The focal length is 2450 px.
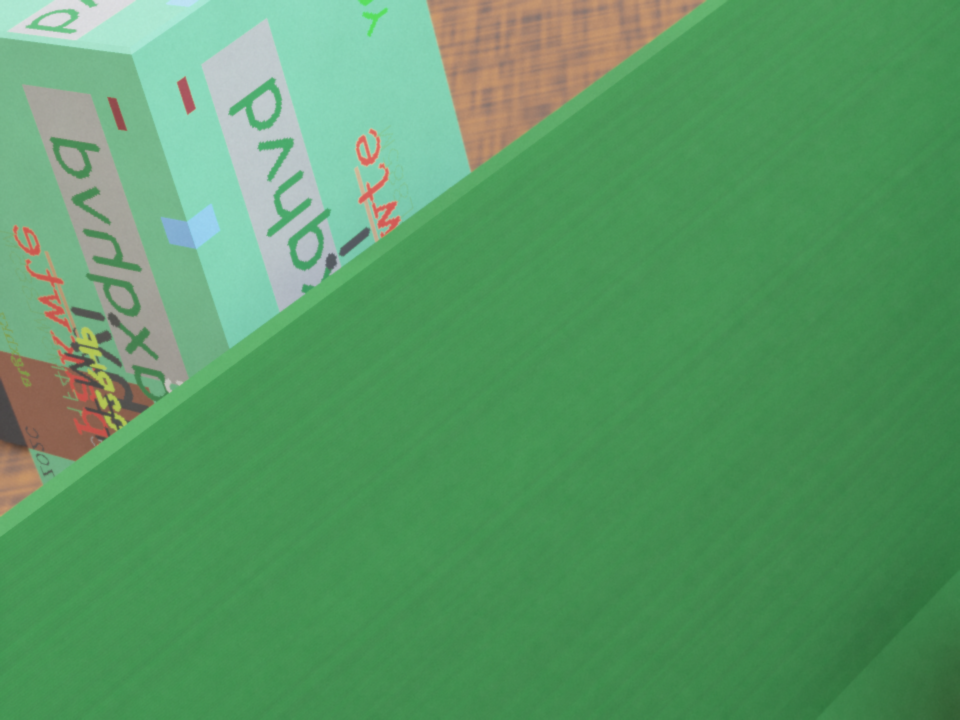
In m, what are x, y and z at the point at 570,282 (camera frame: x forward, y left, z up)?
(0.443, -0.016, 0.014)

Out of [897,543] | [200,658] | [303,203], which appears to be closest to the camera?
[200,658]

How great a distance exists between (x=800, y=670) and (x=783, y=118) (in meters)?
0.12

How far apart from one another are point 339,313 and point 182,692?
66 mm

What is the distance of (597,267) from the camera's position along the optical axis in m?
0.45

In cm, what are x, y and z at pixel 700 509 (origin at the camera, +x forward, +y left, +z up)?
(48.8, -4.4, -3.0)

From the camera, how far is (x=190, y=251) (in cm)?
40.5

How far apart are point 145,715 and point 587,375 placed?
111 millimetres

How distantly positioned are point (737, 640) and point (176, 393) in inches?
6.64

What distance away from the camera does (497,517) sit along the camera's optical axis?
442 millimetres

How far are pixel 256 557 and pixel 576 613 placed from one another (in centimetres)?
8.7

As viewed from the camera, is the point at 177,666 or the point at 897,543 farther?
the point at 897,543

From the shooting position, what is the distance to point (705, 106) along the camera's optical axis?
18.15 inches

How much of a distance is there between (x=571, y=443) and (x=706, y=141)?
0.06 meters

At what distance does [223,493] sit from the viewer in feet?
1.28

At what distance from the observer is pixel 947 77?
0.52m

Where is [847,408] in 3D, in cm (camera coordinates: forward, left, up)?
(51.9, -7.8, -1.0)

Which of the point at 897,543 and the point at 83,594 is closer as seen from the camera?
the point at 83,594

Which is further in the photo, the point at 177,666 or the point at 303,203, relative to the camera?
the point at 303,203

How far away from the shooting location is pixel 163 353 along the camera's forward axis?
427mm

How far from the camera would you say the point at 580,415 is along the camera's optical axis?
0.45m

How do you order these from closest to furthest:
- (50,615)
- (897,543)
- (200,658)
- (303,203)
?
1. (50,615)
2. (200,658)
3. (303,203)
4. (897,543)

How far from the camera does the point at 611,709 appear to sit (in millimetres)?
480
